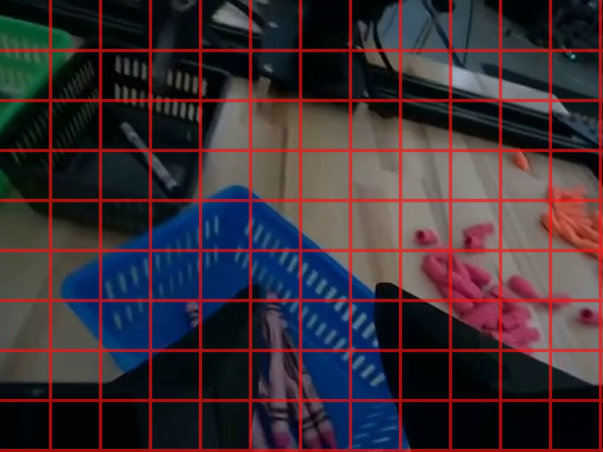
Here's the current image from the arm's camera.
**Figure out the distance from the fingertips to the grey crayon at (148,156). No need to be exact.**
About 24 cm.

